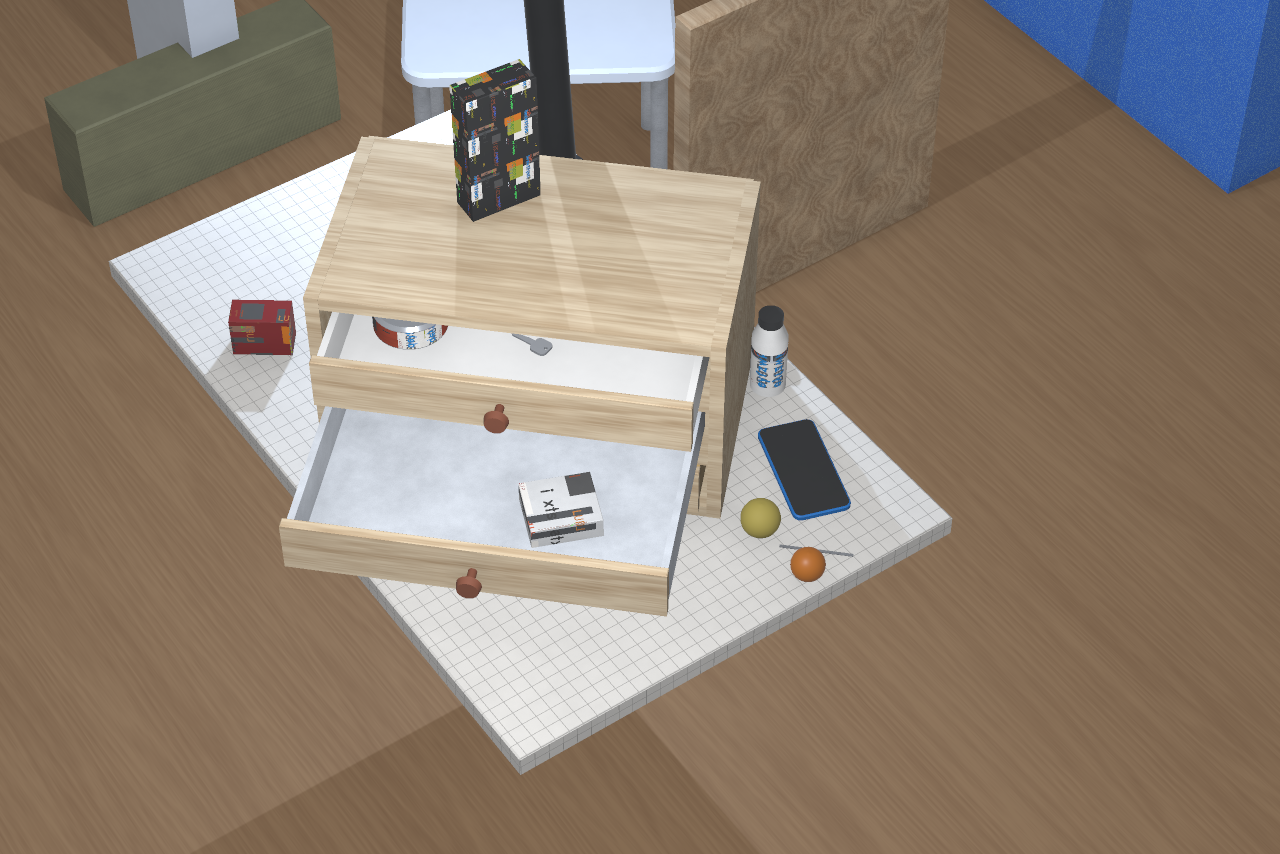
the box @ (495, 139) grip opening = 0.3 feet.
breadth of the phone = 0.2 feet.
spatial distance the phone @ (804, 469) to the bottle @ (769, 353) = 0.5 feet.
